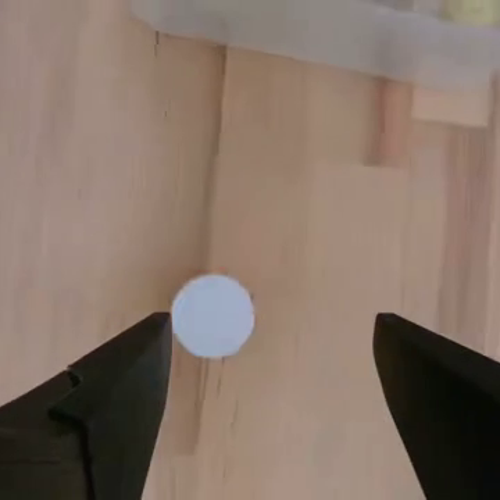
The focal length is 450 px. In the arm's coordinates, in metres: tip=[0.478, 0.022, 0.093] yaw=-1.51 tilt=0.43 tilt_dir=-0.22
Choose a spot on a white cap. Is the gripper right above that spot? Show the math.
White cap: at (213, 307)
Spot straight below the gripper: (254, 317)
Gap right in the picture ≈ -0.013 m
Gap up in the picture ≈ 0.003 m
Picture right, in the arm's axes = (cos(yaw), sin(yaw)) = (cos(-1.51), sin(-1.51)) = (0.061, -0.998)
Picture up, in the arm's axes = (-sin(yaw), cos(yaw)) = (0.998, 0.061)
Move = gap right * picture right + gap up * picture up = -0.013 * (0.061, -0.998) + 0.003 * (0.998, 0.061) = (0.002, 0.013) m
New position = tip + move = (0.478, 0.022) + (0.002, 0.013) = (0.480, 0.035) m
Distance to move = sqrt(0.002^2 + 0.013^2) = 0.013 m
Lined up (within 0.02 m)? 0.013 < 0.02, so yes
